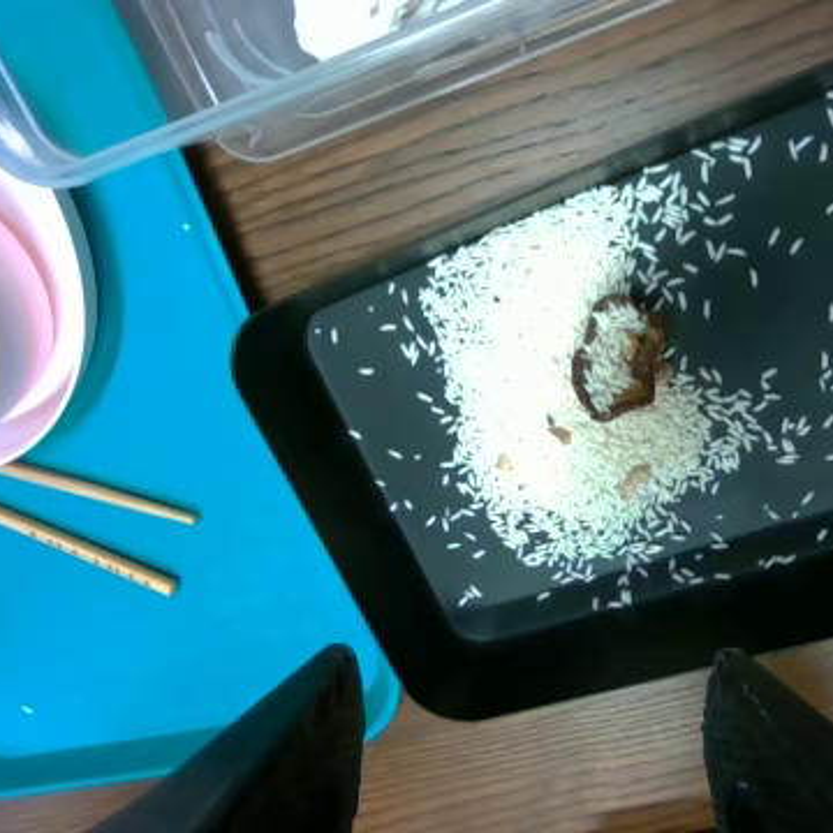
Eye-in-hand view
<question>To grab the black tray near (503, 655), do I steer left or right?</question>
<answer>left</answer>
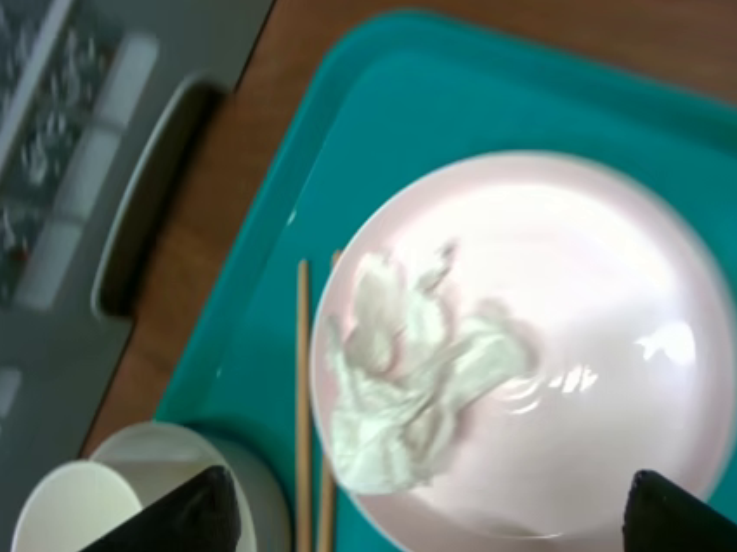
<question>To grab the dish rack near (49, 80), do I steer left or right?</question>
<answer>left</answer>
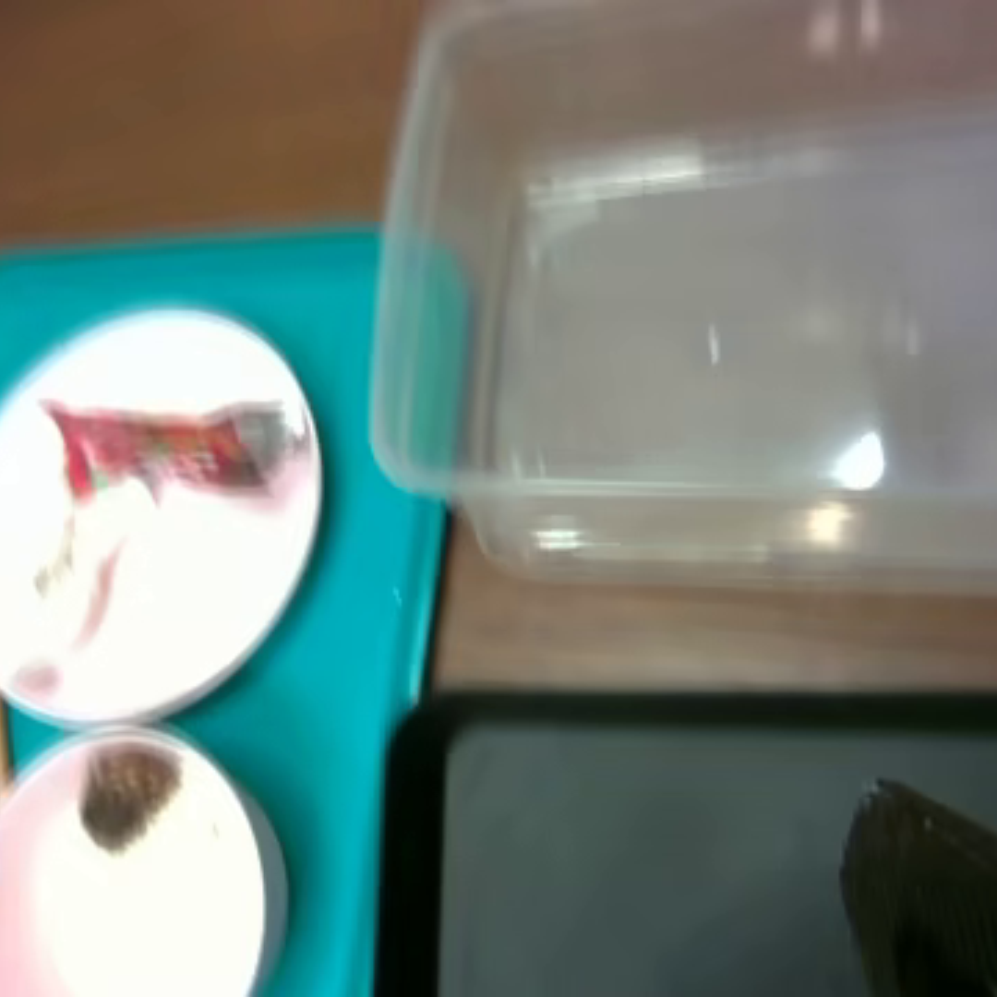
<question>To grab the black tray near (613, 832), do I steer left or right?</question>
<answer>right</answer>
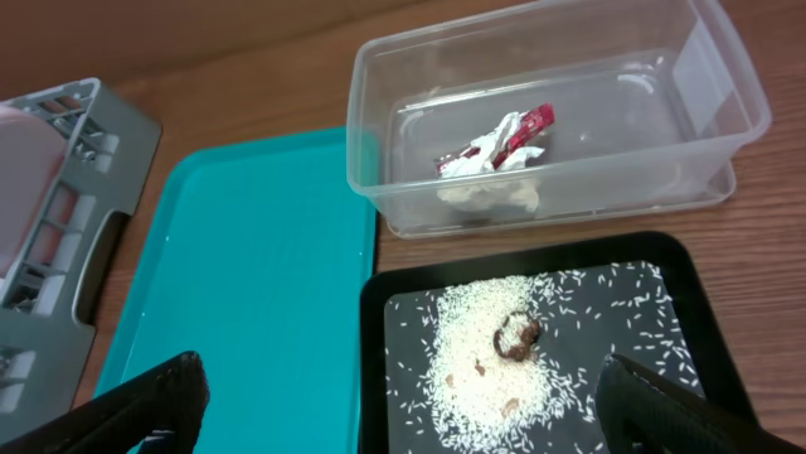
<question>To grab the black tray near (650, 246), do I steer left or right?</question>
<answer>right</answer>
